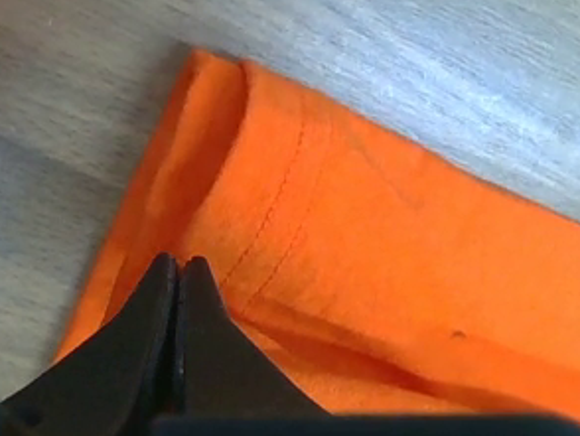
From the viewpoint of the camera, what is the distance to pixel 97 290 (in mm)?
182

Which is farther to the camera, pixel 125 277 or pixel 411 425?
pixel 125 277

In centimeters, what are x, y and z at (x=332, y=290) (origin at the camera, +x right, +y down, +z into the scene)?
(1.0, 1.7, 18.7)

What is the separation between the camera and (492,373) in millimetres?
209

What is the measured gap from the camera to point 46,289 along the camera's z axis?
0.180 m

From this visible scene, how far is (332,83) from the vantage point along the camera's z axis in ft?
0.596

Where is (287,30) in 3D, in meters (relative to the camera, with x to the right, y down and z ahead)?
(-0.001, -0.043, 0.175)

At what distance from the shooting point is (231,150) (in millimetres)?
170

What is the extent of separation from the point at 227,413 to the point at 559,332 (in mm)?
152

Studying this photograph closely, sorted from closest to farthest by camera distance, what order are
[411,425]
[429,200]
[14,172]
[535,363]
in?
[411,425]
[14,172]
[429,200]
[535,363]

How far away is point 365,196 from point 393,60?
0.107ft

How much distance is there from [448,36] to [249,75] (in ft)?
0.162

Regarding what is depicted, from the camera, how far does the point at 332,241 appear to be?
0.601 ft

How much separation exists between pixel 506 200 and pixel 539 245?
1.5 cm

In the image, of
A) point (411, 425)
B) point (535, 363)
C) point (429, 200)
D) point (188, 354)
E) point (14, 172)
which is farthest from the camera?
point (535, 363)

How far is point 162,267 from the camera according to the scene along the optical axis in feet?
0.445

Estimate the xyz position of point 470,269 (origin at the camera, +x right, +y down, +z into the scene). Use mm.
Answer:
(44, 12, 197)

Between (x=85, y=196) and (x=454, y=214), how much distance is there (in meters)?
0.089

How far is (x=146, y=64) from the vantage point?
170 millimetres

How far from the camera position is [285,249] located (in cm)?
18.0

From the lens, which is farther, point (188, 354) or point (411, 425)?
point (188, 354)
